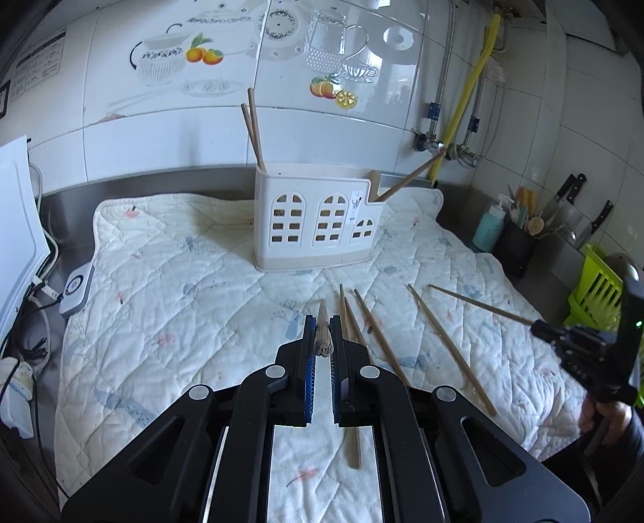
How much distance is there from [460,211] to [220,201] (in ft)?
2.18

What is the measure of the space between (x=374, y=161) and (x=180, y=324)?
47.8cm

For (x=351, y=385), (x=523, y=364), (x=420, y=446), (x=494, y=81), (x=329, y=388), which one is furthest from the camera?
(x=494, y=81)

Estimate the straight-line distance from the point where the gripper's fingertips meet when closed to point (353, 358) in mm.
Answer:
42

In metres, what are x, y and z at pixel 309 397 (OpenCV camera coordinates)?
(-0.005, 0.045, 0.072)

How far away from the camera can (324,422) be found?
0.19 meters

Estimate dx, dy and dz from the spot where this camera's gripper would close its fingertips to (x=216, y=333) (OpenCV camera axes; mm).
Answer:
(-118, 45, 115)

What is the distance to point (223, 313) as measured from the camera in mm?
270

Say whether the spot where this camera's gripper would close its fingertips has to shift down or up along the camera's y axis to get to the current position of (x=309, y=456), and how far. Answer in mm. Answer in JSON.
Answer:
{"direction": "down", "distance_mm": 128}

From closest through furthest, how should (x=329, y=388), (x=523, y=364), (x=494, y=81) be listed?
(x=329, y=388) < (x=523, y=364) < (x=494, y=81)

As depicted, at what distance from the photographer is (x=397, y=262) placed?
1.395 feet

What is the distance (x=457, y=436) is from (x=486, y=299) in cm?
41.5

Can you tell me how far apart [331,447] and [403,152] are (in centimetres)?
56.6

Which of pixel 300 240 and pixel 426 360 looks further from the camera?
pixel 300 240

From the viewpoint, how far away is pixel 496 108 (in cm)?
49.9

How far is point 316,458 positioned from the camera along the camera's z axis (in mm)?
157

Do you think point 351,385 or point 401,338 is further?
point 401,338

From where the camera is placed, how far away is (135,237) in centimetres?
34.2

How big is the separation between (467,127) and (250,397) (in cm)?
69.2

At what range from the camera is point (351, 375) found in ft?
0.26

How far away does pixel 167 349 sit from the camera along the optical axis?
211 mm

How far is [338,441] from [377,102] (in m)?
0.55

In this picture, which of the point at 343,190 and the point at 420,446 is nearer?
the point at 420,446

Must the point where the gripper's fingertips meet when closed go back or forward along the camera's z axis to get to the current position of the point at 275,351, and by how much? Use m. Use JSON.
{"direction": "forward", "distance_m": 0.113}

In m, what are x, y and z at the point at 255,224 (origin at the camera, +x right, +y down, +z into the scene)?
(-0.094, -0.049, 0.327)

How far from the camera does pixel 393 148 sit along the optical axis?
50.1cm

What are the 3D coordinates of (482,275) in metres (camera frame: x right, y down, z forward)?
(0.319, 0.031, 0.429)
